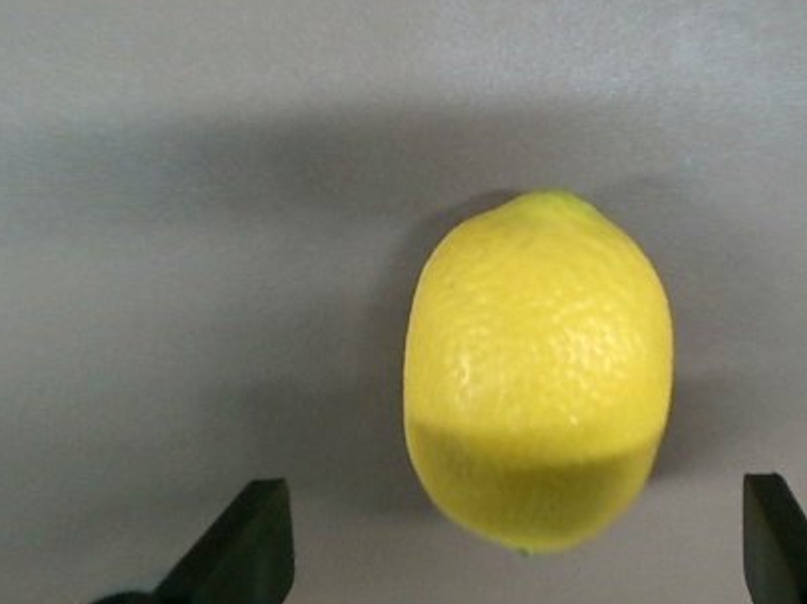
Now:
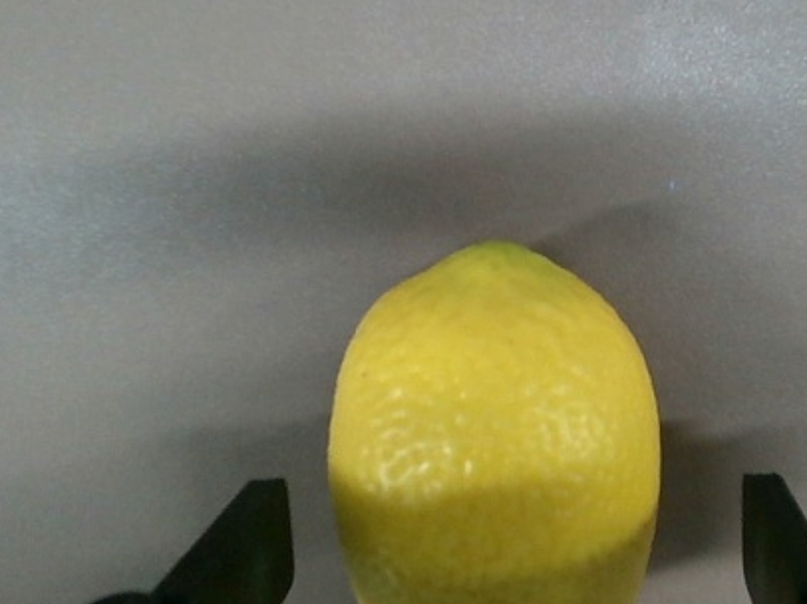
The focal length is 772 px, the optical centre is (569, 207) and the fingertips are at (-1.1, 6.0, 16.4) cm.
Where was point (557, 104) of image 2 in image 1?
[598, 84]
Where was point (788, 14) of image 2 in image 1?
[795, 30]
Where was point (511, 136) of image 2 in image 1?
[558, 107]
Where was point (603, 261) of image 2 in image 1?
[625, 218]
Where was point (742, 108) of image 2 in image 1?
[751, 102]
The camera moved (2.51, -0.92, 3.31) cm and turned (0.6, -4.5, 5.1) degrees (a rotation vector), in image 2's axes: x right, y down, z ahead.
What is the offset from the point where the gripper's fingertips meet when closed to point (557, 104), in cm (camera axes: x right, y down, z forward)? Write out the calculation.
Match in image 1: (598, 84)
Lens distortion: small
Without the rotation = (598, 84) rotated by (-0.6, 4.5, -5.1) degrees = (648, 87)
Parallax in x = 648 - 557 = 91 px
Pixels from centre = 648 - 569 = 79 px
Depth = (focal length · move right - pixels from centre · move ahead) / parallax = (772 · 2.51 - 79 · 3.31) / 91 = (1937.72 - 261.49) / 91 = 1676.23 / 91 = 18.4 cm
Right of the camera = (x - centre x) · depth / focal length = (557 - 569) · 18.4 / 772 = -0.3 cm
Down from the camera = (y - centre y) · depth / focal length = (104 - 207) · 18.4 / 772 = -2.5 cm
Offset = (right, down, depth) - fingertips = (-0.3, -2.5, 18.4) - (-1.1, 6.0, 16.4) = (0.8, -8.5, 2.0) cm
Between the fingers? no
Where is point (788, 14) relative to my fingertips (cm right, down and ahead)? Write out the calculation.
Match in image 1: (795, 30)
Lens distortion: small
Without the rotation = (795, 30) rotated by (-0.6, 4.5, -5.1) degrees = (845, 11)
Parallax in x = 845 - 788 = 57 px
Pixels from centre = 845 - 569 = 276 px
Depth = (focal length · move right - pixels from centre · move ahead) / parallax = (772 · 2.51 - 276 · 3.31) / 57 = (1937.72 - 913.56) / 57 = 1024.16 / 57 = 18.0 cm
Right of the camera = (x - centre x) · depth / focal length = (788 - 569) · 18.0 / 772 = 5.1 cm
Down from the camera = (y - centre y) · depth / focal length = (14 - 207) · 18.0 / 772 = -4.5 cm
Offset = (right, down, depth) - fingertips = (5.1, -4.5, 18.0) - (-1.1, 6.0, 16.4) = (6.2, -10.5, 1.6) cm
Between the fingers? no
